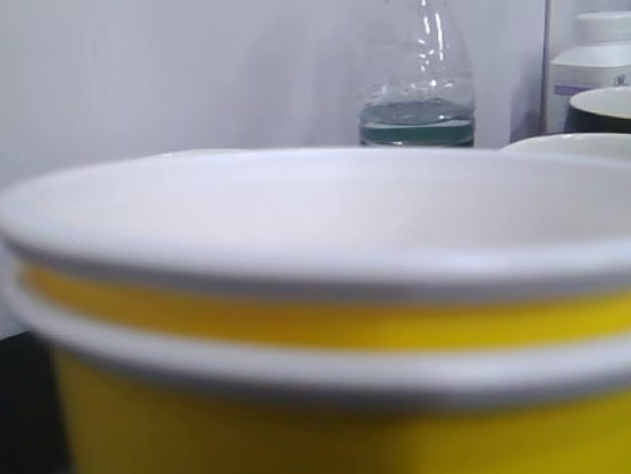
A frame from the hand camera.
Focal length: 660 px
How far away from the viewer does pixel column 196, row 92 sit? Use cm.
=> 37.0 cm.
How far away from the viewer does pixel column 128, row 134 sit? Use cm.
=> 35.7 cm.
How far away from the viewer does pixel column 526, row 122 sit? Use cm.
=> 45.8 cm.
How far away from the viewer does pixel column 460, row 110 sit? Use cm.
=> 30.2 cm.
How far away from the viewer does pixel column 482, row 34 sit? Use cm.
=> 42.2 cm.
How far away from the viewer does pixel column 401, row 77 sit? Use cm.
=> 30.4 cm.
